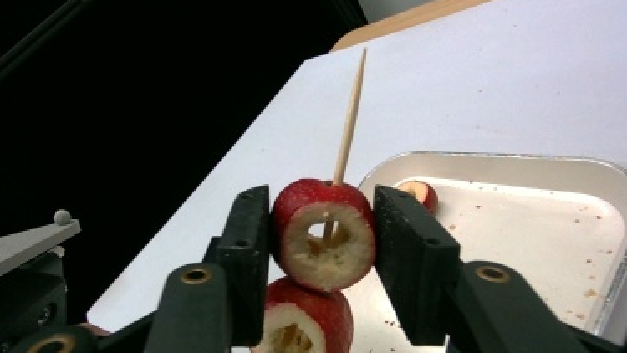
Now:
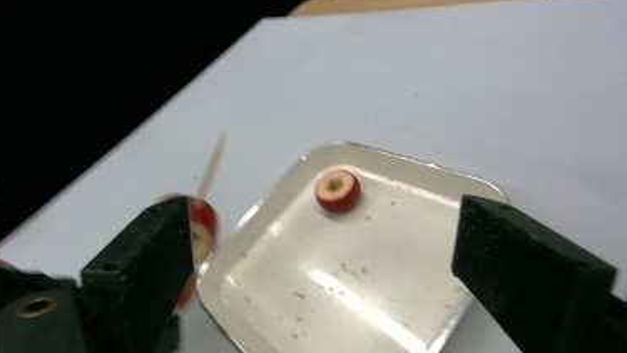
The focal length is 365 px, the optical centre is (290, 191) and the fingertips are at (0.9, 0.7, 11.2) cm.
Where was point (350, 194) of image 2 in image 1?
[427, 204]
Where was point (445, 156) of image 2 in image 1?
[532, 145]
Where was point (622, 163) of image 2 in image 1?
out of view
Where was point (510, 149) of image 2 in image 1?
[614, 122]
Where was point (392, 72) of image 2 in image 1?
[448, 76]
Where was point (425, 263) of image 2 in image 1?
[534, 267]
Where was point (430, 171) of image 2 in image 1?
[517, 163]
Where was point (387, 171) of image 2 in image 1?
[464, 173]
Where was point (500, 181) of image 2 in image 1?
[610, 158]
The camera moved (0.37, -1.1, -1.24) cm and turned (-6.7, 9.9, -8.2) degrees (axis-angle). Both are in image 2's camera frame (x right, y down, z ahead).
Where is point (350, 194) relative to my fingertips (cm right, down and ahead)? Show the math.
In image 1: (427, 204)
Lens distortion: small
Corrected for the turn = (427, 204) rotated by (6.7, -9.9, 8.2) degrees = (359, 176)
Shift in y = 176 - 194 = -18 px
Pixels from centre = 176 - 191 = -15 px
Depth = (focal length * move down - pixels from centre * move ahead) / shift = (365 * (-1.1) - (-15) * (-1.24)) / (-18) = (-401.5 - 18.6) / (-18) = -420.1 / (-18) = 23.3 cm
Right of the camera = (x - centre x) * depth / focal length = (350 - 290) * 23.3 / 365 = 3.8 cm
Down from the camera = (y - centre y) * depth / focal length = (194 - 191) * 23.3 / 365 = 0.2 cm
From the fingertips = (right, down, depth) - fingertips = (3.8, 0.2, 23.3) - (0.9, 0.7, 11.2) = (2.9, -0.5, 12.1) cm
If I closed now, would that point be between the fingertips? no
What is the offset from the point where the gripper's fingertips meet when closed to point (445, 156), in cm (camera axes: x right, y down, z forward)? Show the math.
In image 1: (532, 145)
Lens distortion: small
Corrected for the turn = (532, 145) rotated by (6.7, -9.9, 8.2) degrees = (459, 136)
Shift in y = 136 - 156 = -20 px
Pixels from centre = 136 - 191 = -55 px
Depth = (focal length * move down - pixels from centre * move ahead) / shift = (365 * (-1.1) - (-55) * (-1.24)) / (-20) = (-401.5 - 68.2) / (-20) = -469.7 / (-20) = 23.5 cm
Right of the camera = (x - centre x) * depth / focal length = (445 - 290) * 23.5 / 365 = 10.0 cm
Down from the camera = (y - centre y) * depth / focal length = (156 - 191) * 23.5 / 365 = -2.3 cm
From the fingertips = (right, down, depth) - fingertips = (10.0, -2.3, 23.5) - (0.9, 0.7, 11.2) = (9.1, -3.0, 12.3) cm
If I closed now, would that point be between the fingertips? no
